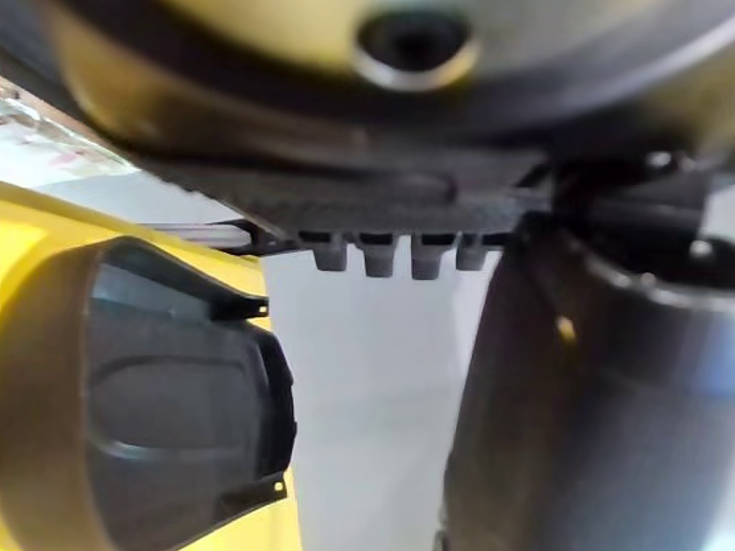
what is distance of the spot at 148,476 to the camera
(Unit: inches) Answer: Its depth is about 8.1 in.
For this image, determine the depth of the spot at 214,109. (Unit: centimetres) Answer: Around 4.7 cm.
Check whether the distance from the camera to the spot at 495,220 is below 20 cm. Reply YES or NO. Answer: YES
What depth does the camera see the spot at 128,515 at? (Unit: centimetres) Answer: I'd say 18.3 cm.
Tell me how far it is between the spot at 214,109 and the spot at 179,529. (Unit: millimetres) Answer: It's about 238 mm.
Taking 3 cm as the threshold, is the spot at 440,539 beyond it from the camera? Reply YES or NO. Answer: YES
